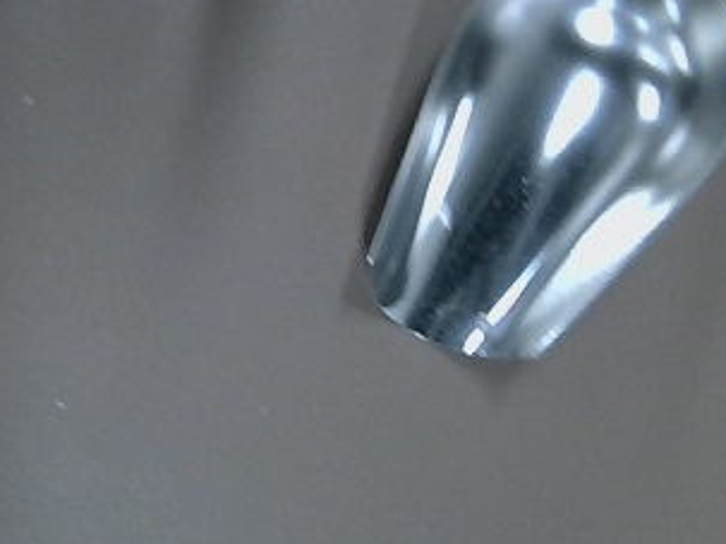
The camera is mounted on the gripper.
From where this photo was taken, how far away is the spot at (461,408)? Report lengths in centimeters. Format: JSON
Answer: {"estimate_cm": 40.3}
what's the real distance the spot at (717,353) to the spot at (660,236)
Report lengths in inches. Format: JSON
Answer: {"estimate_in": 1.9}
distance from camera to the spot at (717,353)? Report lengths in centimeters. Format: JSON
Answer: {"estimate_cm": 42.6}
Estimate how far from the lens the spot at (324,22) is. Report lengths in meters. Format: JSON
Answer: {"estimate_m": 0.381}
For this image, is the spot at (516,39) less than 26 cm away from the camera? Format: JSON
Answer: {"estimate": false}
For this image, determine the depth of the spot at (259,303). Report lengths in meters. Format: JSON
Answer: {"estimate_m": 0.382}
